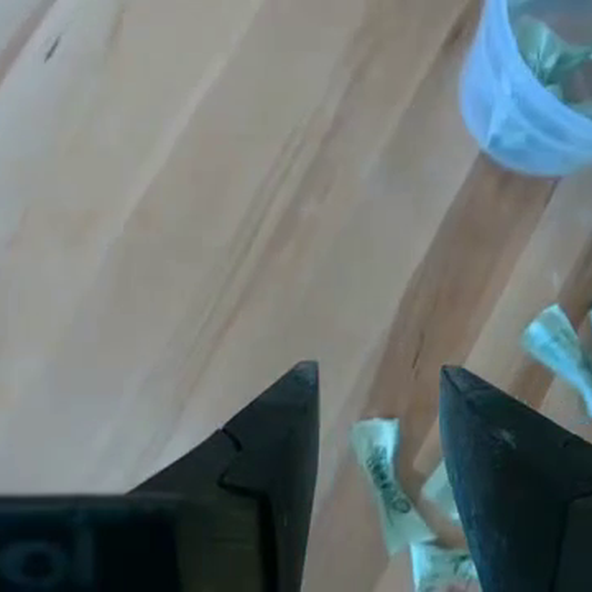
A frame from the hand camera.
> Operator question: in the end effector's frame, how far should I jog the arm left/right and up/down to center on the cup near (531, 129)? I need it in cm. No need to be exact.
7 cm to the right and 5 cm up
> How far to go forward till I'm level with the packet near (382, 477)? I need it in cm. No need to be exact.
12 cm
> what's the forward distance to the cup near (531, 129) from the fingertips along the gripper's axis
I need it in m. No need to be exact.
0.13 m
